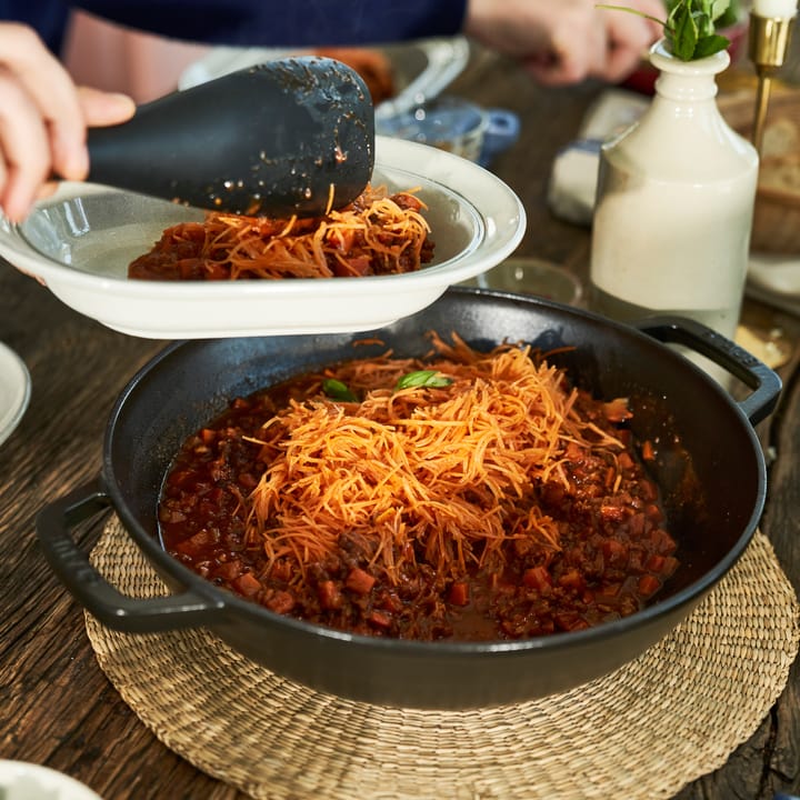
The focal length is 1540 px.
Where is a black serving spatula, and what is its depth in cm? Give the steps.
Location: (248, 141)
Endpoints: (90, 159), (372, 128)
Span in the image = √((372 - 90)² + (159 - 128)²) = 284 px
True span ≈ 13.7 cm
Distance = focal length × true span / span in the image = 1540 × 13.7 / 284 = 74.3 cm
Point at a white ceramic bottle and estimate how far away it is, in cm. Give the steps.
Location: (675, 205)
Endpoints: (663, 313), (690, 62)
Span in the image = √((690 - 663)² + (313 - 62)²) = 252 px
True span ≈ 15.4 cm
Distance = focal length × true span / span in the image = 1540 × 15.4 / 252 = 94.1 cm
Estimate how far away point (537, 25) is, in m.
1.179
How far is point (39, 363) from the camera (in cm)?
101.6
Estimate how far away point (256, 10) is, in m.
1.212
